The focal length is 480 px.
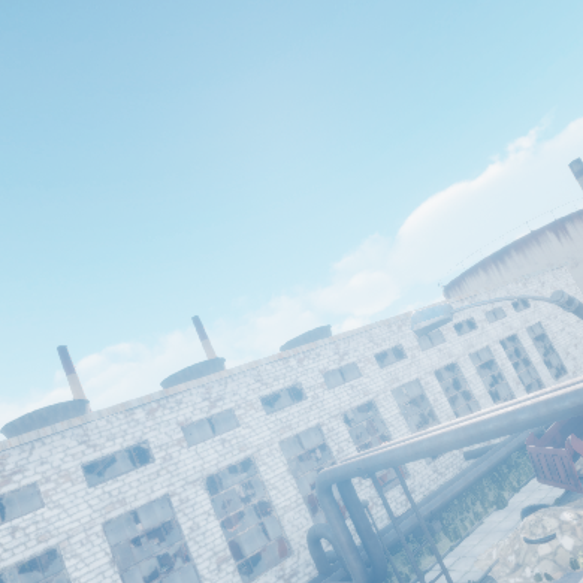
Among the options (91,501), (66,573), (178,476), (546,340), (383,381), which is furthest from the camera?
(546,340)

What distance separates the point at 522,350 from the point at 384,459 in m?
30.9

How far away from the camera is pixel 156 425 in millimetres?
21606

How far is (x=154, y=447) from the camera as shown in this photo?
21.1 metres

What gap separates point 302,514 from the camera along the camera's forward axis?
74.9 ft

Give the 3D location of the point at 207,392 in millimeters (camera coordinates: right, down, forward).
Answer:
(-4183, 5200, 23586)

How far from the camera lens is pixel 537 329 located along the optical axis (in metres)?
43.1

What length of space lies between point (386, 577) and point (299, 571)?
549 cm

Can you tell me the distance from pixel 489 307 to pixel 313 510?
74.8 ft

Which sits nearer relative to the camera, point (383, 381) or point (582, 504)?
point (582, 504)

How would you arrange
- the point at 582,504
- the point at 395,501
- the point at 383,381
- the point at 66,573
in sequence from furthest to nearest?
the point at 383,381
the point at 395,501
the point at 66,573
the point at 582,504

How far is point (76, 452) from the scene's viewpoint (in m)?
19.5

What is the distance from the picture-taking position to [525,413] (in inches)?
386

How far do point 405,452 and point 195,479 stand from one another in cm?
1220

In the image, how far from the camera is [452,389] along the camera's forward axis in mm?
51739

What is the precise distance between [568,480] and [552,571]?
9.79 feet

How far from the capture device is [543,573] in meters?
13.2

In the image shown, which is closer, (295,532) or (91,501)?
(91,501)

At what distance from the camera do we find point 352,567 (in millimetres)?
15393

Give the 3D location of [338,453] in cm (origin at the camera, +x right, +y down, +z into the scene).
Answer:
(262, 912, 2554)

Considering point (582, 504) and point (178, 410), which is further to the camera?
point (178, 410)

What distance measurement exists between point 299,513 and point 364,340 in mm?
11830

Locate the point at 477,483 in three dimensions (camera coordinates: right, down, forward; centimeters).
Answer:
(1054, 1100, 2567)
